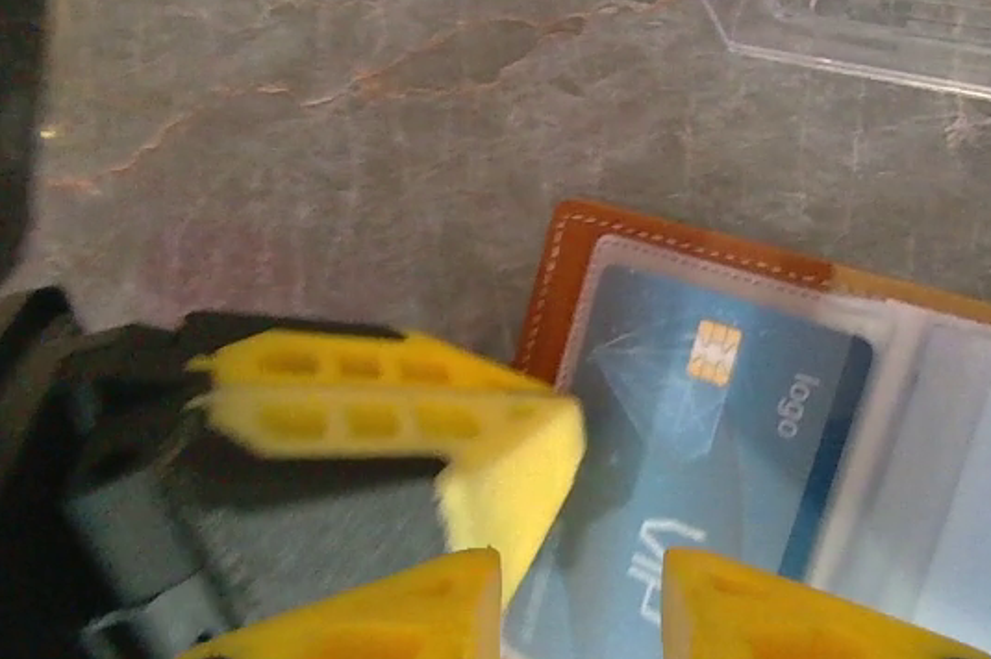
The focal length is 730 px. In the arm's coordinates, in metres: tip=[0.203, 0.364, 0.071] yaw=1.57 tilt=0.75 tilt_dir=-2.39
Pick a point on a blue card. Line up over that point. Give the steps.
Blue card: at (719, 398)
Spot straight below the gripper: (725, 515)
Offset right in the picture ≈ -0.001 m
Offset up in the picture ≈ 0.022 m
Picture right, in the arm's axes = (cos(yaw), sin(yaw)) = (cos(1.57), sin(1.57)) = (0.001, 1.000)
Picture up, in the arm's axes = (-sin(yaw), cos(yaw)) = (-1.000, 0.001)
Move = offset right × picture right + offset up × picture up = -0.001 × (0.001, 1.000) + 0.022 × (-1.000, 0.001) = (-0.022, -0.001) m
Target = tip + move = (0.203, 0.364) + (-0.022, -0.001) = (0.181, 0.363) m
Length of the move = √((-0.022)² + (-0.001)²) = 0.022 m
Lined up before moving (within 0.02 m)? 0.022 ≥ 0.02, so no
